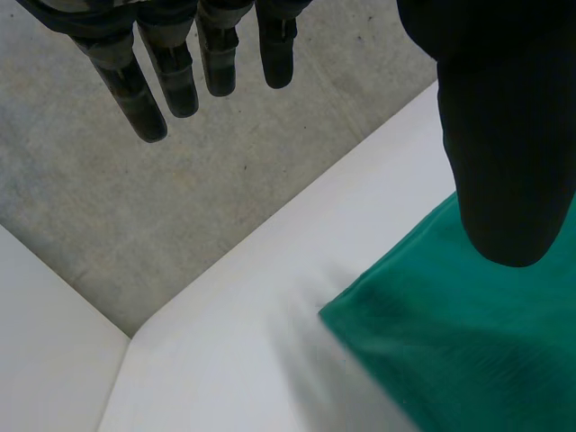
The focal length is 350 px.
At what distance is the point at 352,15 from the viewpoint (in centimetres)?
62.1

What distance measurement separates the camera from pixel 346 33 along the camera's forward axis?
625 mm

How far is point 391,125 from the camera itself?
62.6 centimetres

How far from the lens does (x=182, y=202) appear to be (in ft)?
2.020

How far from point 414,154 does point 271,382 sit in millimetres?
329

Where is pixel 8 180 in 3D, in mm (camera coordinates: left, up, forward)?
(439, 61, 548)

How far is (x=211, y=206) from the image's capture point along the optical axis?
0.629 meters

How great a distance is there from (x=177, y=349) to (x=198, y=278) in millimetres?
204

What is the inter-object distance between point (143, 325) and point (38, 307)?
0.593ft

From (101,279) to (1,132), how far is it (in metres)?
0.273

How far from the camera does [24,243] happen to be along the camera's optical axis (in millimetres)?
571

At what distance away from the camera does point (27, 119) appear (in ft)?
1.765

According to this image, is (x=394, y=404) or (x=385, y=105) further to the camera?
(x=385, y=105)

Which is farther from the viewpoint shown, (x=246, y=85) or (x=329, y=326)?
(x=246, y=85)

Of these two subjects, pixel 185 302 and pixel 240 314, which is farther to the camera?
pixel 185 302

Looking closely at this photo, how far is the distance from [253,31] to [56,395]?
58.6 cm

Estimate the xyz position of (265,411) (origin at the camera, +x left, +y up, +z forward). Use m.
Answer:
(0.016, -0.138, 0.252)

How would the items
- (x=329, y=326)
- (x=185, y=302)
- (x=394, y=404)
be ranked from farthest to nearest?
(x=185, y=302), (x=329, y=326), (x=394, y=404)

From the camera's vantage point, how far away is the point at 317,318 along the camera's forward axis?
302 mm

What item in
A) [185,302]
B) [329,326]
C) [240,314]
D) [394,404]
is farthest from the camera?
[185,302]

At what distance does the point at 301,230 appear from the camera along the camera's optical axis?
19.46 inches

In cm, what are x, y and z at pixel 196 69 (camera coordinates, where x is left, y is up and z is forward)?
(15.1, 24.5, 57.7)

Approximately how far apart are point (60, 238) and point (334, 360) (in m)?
0.533
